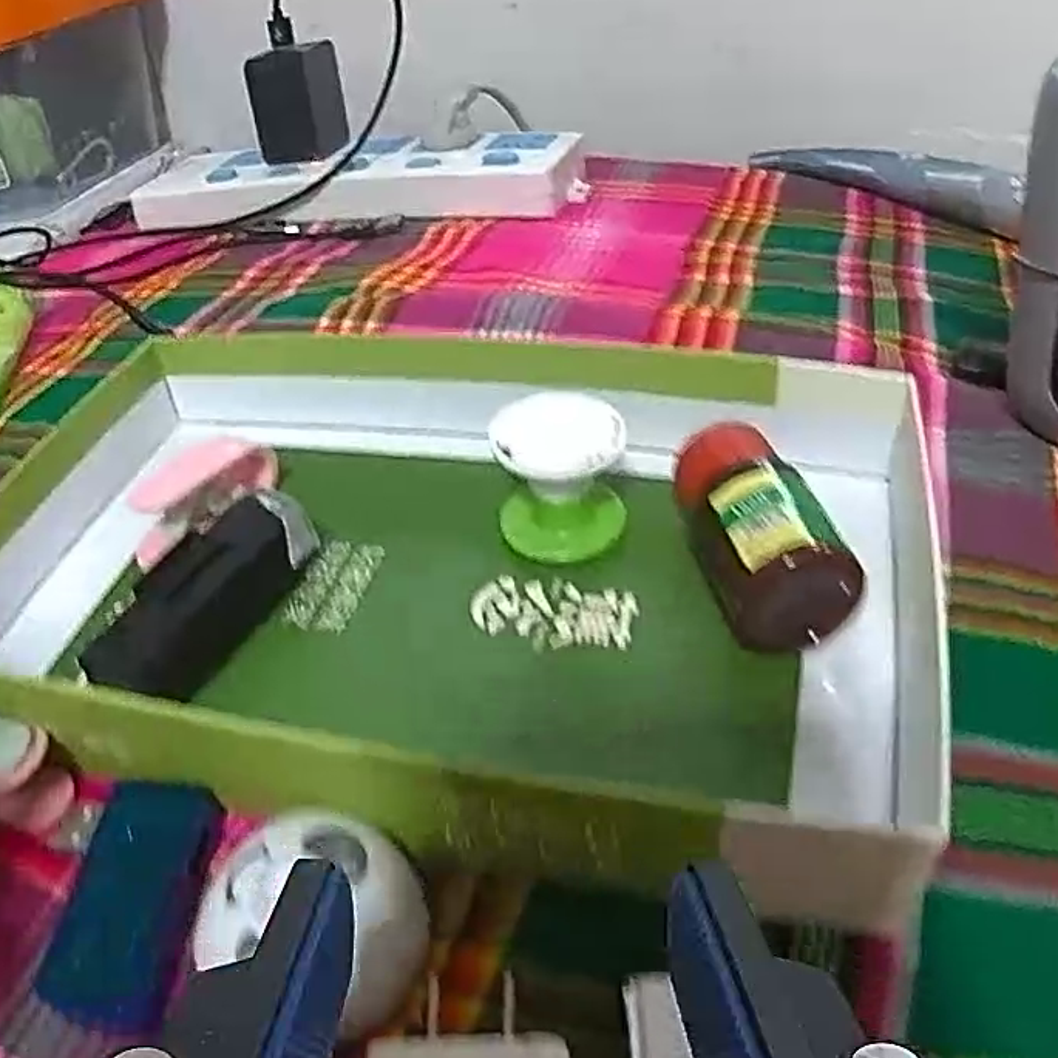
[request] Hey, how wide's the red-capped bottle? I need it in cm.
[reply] roughly 3.1 centimeters
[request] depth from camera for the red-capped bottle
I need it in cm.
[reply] roughly 19.7 centimeters
